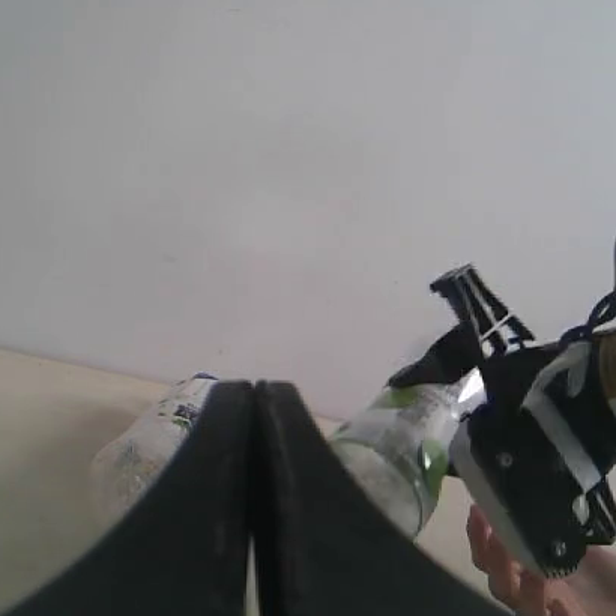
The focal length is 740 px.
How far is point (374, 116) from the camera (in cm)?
69.8
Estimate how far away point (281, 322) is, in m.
0.745
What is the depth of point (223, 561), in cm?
6.9
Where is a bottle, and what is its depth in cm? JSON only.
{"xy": [126, 466], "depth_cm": 48.8}
